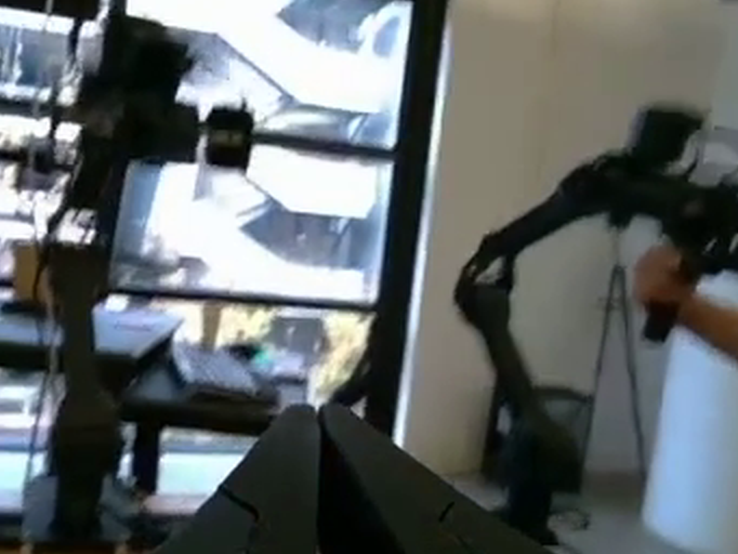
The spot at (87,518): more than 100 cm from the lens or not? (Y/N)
N.
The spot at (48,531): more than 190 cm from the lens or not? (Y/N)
N.
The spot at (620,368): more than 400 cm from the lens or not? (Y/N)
N.
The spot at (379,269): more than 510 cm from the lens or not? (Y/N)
N.
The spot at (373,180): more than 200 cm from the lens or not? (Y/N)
Y.
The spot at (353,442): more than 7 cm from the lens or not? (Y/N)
Y.
